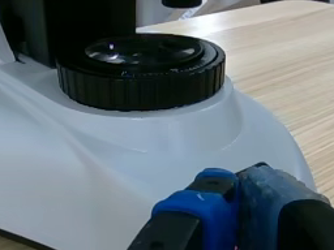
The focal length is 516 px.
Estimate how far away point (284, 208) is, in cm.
12.4
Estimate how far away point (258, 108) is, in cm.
20.6
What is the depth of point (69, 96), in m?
0.19
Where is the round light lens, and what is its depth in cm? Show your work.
Location: (140, 70)
Edge pixels: (58, 76), (225, 69)
Apparent size = √((225 − 58)² + (76 − 69)²) = 167 px
Physical size ≈ 6.1 cm
Depth = focal length × physical size / apparent size = 516 × 6.1 / 167 = 18.8 cm
